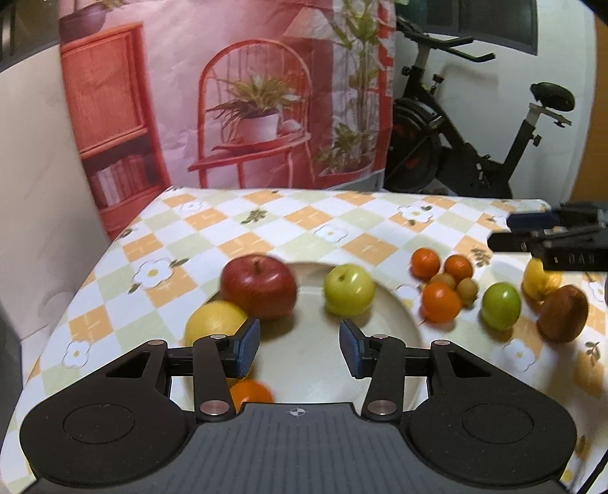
deeper object, the spot at pixel (240, 135) vs the red apple at (258, 285): The spot at pixel (240, 135).
deeper object, the cream plate at (391, 315) vs the checked flower tablecloth at (289, 224): The checked flower tablecloth.
deeper object, the small orange at (251, 393) vs the green apple at (349, 291): The green apple.
deeper object, the spot at pixel (106, 207) vs the lemon at (540, 279): The spot at pixel (106, 207).
deeper object, the spot at pixel (429, 91) vs the spot at pixel (373, 266): The spot at pixel (429, 91).
deeper object, the spot at pixel (357, 246) vs the spot at pixel (312, 75): The spot at pixel (312, 75).
the spot at pixel (297, 101) observed depth: 85.6 cm.
Distance (the lemon at (540, 279), the red apple at (258, 285)): 31.2 cm.
